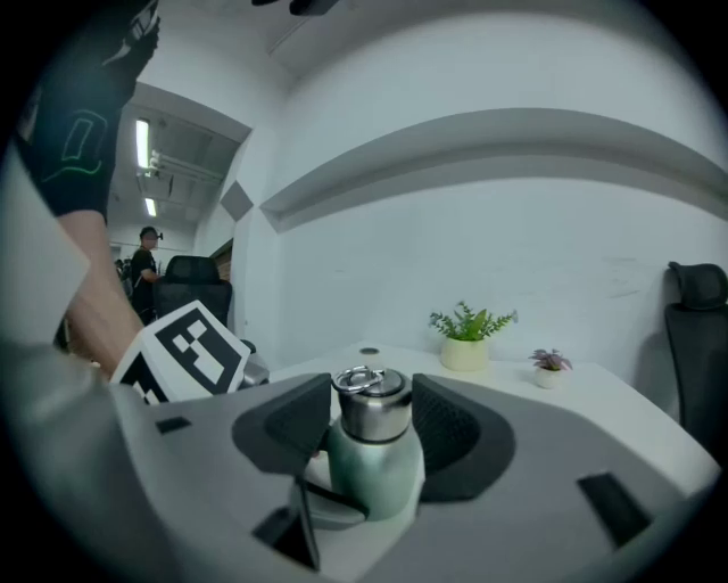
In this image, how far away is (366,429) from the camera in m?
0.101

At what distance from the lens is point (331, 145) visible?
0.592 m

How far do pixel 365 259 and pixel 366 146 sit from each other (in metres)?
0.430

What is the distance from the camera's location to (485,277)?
461 mm

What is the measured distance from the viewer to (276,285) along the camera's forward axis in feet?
3.427

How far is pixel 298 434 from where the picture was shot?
0.230 ft

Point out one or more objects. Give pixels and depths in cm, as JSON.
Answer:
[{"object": "potted plant", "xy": [466, 341], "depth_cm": 39.5}, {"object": "steel lid", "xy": [373, 412], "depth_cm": 9.9}]

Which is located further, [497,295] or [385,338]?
[385,338]

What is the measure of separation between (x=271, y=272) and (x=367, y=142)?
0.923m

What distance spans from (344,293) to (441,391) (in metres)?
0.679

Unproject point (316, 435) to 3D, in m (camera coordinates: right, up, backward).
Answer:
(-0.032, -0.090, -0.085)

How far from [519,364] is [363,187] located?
0.868 metres

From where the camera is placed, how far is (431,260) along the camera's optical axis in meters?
0.548

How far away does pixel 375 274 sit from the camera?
0.659m

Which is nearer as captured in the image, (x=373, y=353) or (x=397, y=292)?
(x=373, y=353)

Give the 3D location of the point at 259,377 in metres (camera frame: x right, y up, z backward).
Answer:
(-0.084, -0.068, -0.111)

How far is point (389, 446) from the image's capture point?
0.101m
